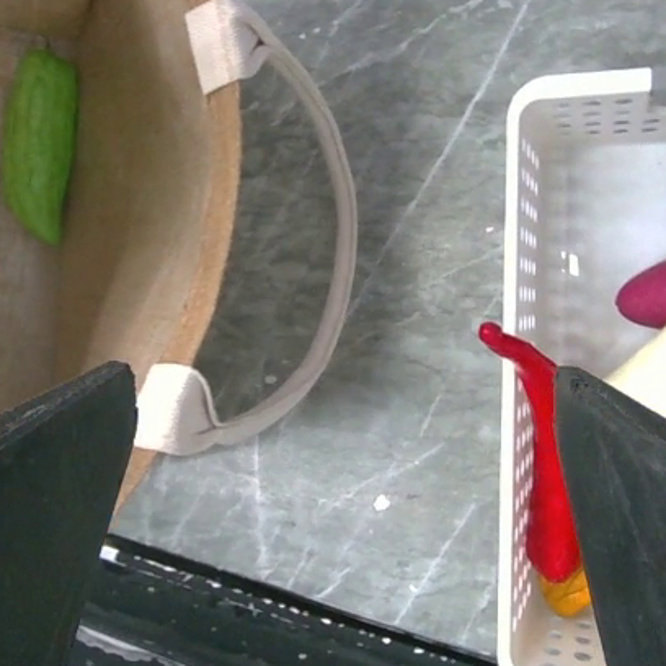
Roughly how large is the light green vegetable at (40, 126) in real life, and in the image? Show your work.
True size: about 12.7 cm
Endpoints: (30, 232), (48, 50)
Size in the image = sqrt((48 - 30)^2 + (232 - 50)^2) = 183 px
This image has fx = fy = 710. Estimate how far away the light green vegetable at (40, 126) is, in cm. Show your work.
Depth = focal length * true size / size in the image = 710 * 12.7 / 183 = 49.3 cm
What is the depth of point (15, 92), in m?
0.479
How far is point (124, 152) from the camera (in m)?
0.445
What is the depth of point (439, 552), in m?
0.434
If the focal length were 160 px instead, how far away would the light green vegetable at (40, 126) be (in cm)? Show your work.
Depth = focal length * true size / size in the image = 160 * 12.7 / 183 = 11.1 cm
